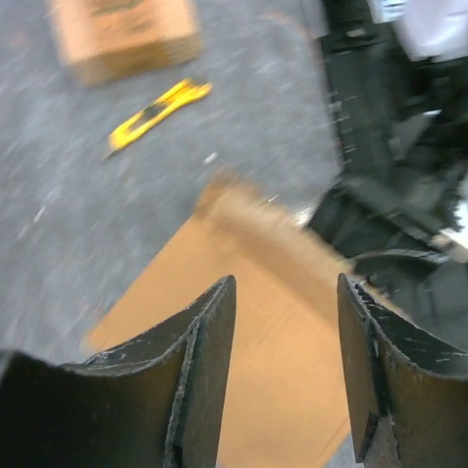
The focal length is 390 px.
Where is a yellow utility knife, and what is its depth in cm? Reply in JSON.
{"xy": [189, 90], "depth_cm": 46.3}
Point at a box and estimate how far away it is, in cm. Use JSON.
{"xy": [109, 39], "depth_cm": 42.0}
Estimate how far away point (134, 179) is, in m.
0.444
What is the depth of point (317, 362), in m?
0.289
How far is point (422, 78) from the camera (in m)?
0.316
